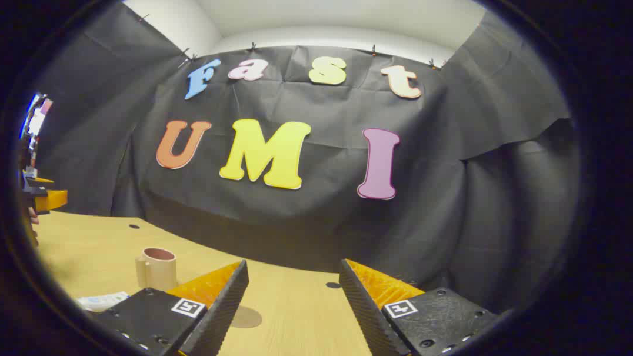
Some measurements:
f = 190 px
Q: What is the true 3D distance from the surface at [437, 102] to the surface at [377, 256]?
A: 87.9 centimeters
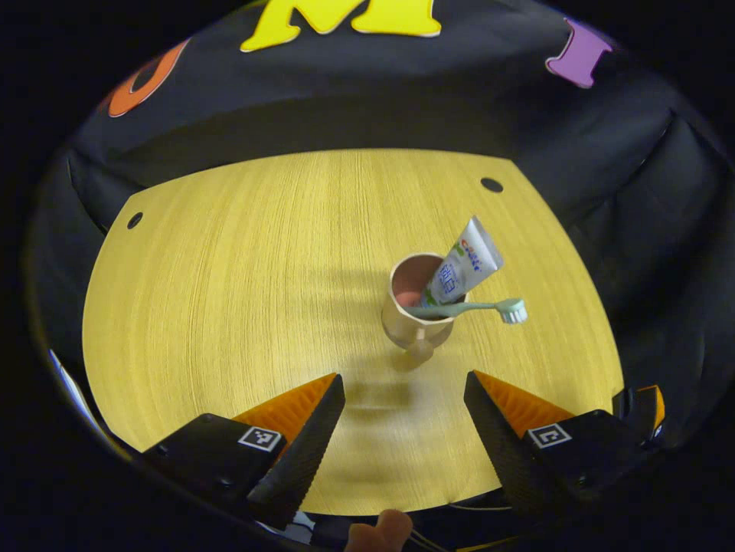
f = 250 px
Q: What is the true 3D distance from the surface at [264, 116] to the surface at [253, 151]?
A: 8.4 centimeters
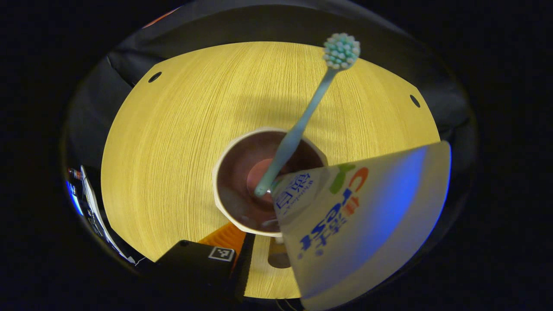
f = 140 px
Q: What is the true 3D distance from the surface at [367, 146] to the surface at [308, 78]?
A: 22.0 centimeters
